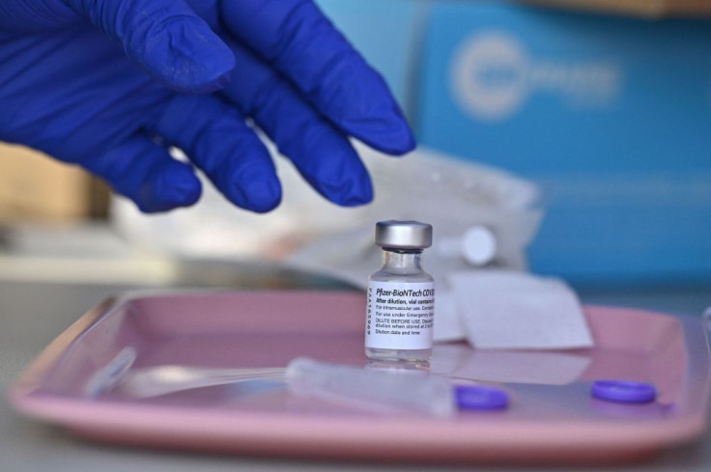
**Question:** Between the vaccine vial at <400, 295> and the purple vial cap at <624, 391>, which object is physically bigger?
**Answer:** the vaccine vial

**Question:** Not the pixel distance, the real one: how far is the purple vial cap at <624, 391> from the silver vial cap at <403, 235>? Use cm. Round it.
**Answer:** around 7 cm

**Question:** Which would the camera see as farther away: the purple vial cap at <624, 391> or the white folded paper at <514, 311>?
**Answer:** the white folded paper

